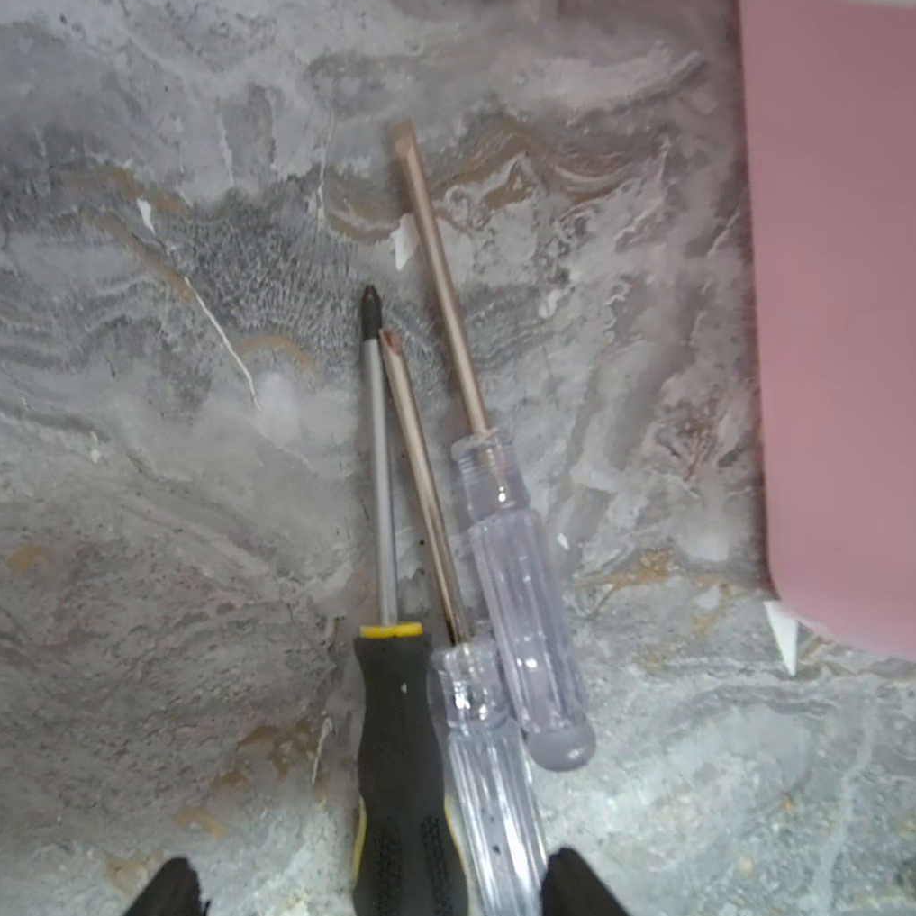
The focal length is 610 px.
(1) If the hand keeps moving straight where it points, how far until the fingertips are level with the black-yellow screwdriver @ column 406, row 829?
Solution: 2.7 cm
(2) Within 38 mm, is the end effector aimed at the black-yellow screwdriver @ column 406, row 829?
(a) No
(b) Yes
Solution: (b)
